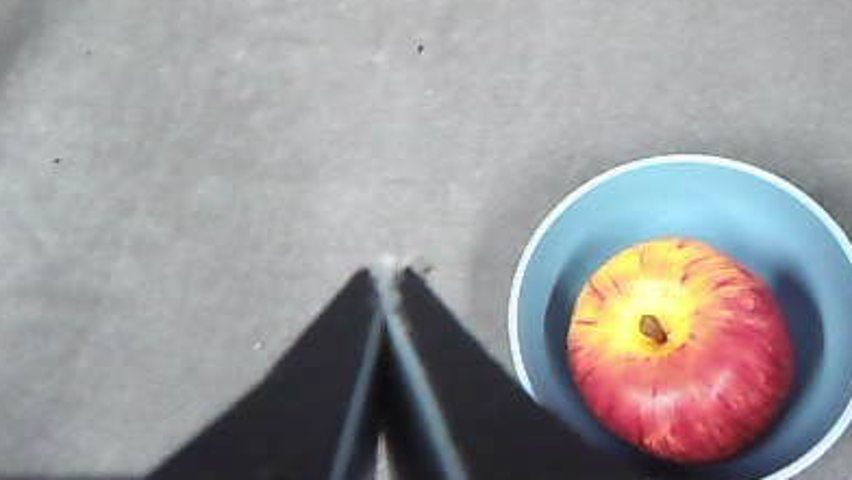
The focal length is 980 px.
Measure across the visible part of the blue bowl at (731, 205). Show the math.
Actual span ≈ 11.7 cm
Edges: (554, 210), (844, 427)
Span in the image = √((844 - 554)² + (427 - 210)²) = 362 px
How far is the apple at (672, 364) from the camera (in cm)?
32.3
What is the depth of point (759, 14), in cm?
44.3
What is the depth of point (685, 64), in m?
0.443
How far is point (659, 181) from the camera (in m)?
0.370
